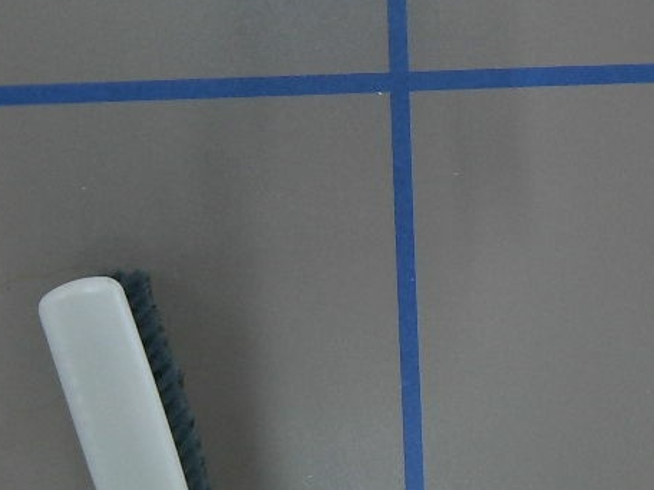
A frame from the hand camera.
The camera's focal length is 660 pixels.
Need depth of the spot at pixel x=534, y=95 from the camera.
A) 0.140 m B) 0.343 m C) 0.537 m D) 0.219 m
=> B
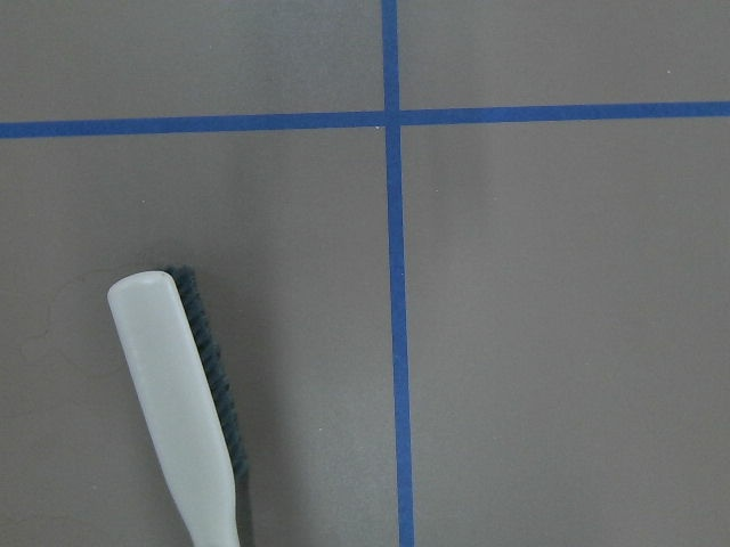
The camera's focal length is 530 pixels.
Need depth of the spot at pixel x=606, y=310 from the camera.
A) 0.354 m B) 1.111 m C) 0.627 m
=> A
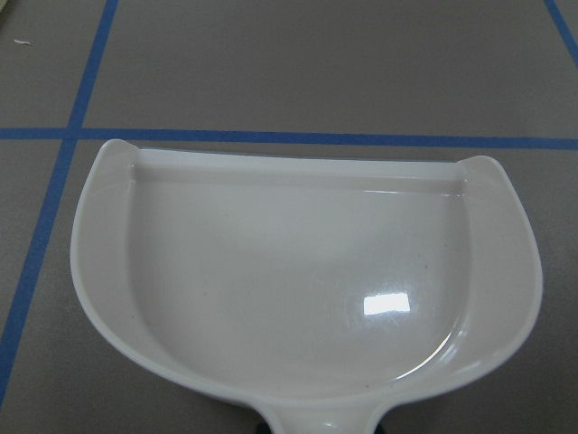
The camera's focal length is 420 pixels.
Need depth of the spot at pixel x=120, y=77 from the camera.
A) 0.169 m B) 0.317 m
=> B
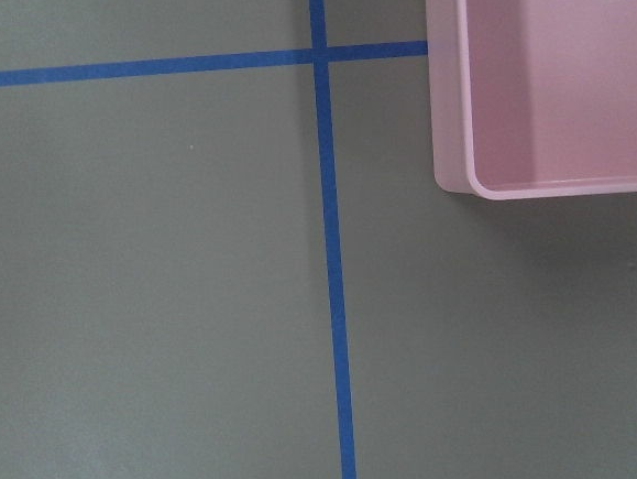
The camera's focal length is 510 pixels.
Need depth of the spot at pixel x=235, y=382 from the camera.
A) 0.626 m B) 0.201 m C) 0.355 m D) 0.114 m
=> C
